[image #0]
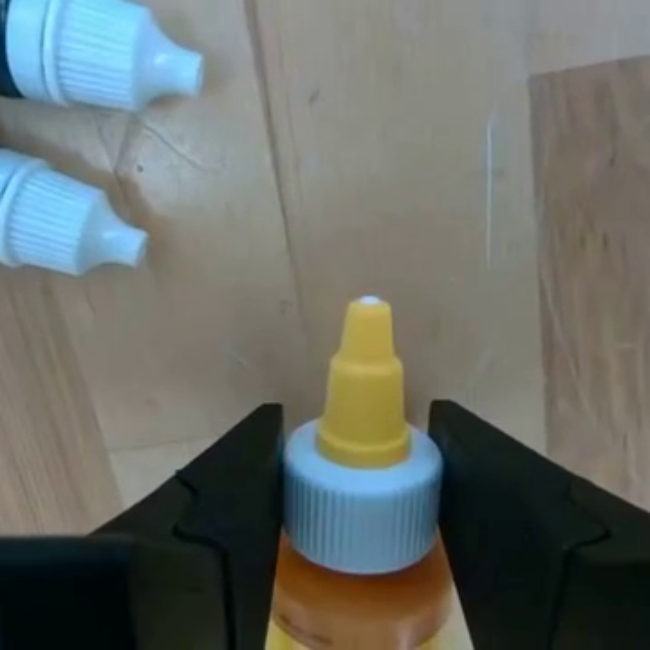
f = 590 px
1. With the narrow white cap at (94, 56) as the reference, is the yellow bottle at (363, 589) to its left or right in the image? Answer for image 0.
Right.
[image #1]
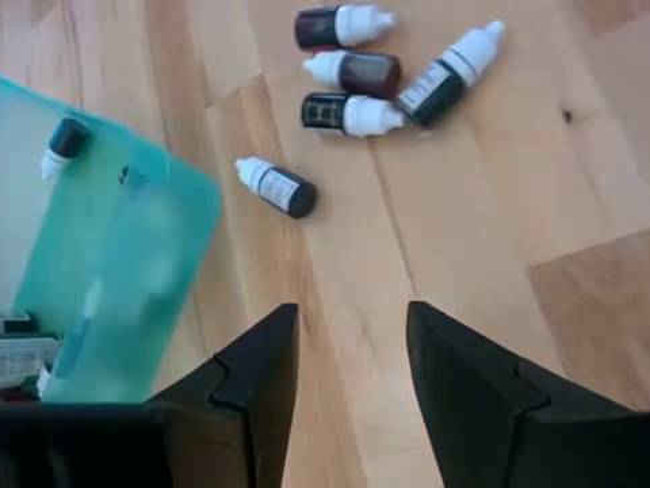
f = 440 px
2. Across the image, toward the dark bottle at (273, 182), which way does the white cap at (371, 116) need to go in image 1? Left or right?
Left.
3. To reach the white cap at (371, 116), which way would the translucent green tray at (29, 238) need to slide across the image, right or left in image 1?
Right.
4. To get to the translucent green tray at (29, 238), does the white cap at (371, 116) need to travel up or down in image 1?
Down.
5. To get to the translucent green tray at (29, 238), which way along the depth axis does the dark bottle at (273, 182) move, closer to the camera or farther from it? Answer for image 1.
Farther.
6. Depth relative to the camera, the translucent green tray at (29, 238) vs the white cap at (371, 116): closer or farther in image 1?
Farther.
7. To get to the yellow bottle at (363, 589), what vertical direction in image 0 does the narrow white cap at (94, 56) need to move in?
Down.
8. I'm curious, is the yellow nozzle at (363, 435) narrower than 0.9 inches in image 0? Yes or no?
Yes.
